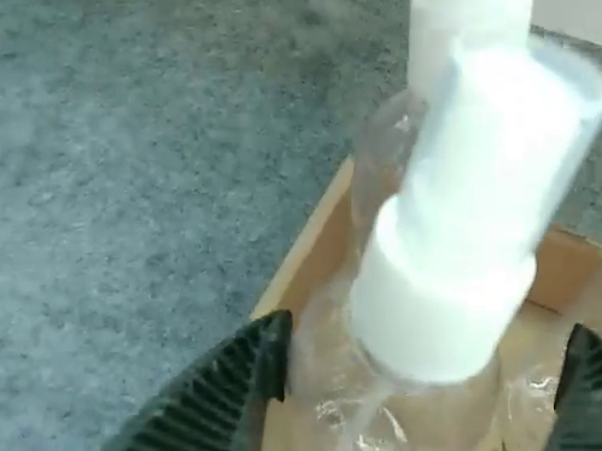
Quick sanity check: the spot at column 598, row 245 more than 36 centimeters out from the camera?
no
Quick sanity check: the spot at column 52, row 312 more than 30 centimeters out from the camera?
no
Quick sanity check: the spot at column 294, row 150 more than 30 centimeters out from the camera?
no
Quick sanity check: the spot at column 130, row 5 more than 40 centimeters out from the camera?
no
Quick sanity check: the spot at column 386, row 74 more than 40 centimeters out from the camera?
no
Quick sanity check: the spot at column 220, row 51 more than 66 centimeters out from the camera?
no
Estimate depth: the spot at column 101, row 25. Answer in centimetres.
It's 27.6 centimeters away.
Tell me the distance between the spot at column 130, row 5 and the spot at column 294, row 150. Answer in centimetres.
Around 12.5 centimeters.
